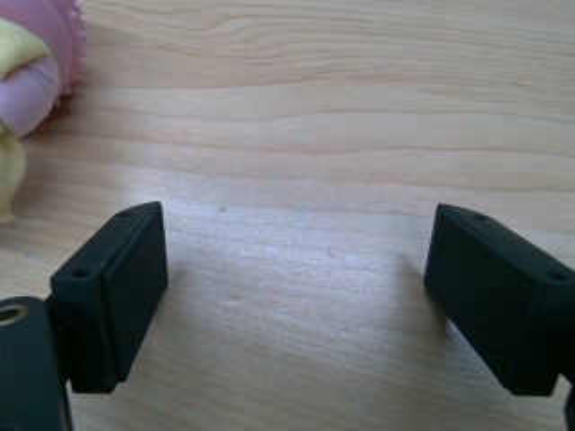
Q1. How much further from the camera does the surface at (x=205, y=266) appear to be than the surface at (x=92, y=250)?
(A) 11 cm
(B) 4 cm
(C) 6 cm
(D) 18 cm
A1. B

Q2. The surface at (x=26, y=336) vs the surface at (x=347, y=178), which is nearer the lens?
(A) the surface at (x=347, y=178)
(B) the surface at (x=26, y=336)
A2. B

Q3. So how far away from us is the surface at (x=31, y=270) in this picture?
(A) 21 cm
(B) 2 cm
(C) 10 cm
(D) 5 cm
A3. C

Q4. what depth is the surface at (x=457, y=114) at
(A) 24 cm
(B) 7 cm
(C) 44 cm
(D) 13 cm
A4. D

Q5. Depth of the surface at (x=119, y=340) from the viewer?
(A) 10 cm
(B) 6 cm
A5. B

